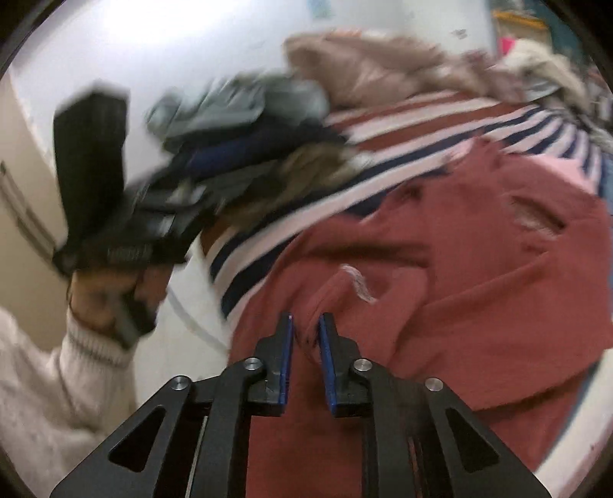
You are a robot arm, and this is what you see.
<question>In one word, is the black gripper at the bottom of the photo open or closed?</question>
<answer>Open</answer>
<question>Which is the closer of the two, point (160, 322) or point (246, 344)?</question>
<answer>Point (246, 344) is the nearer one.</answer>
<question>How far off is point (367, 298) from the red garment @ (441, 287)?</question>
<answer>Estimated: 65 mm.</answer>
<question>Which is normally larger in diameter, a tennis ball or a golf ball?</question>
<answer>A tennis ball</answer>
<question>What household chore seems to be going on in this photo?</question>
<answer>Sorting or folding clothes</answer>
<question>i need the depth for point (478, 318)</question>
<answer>Estimated at 140 mm.</answer>
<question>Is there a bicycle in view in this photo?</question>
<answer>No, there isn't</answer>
<question>How far from the camera would you say the red garment @ (441, 287) is?</question>
<answer>It's about 170 mm away.</answer>
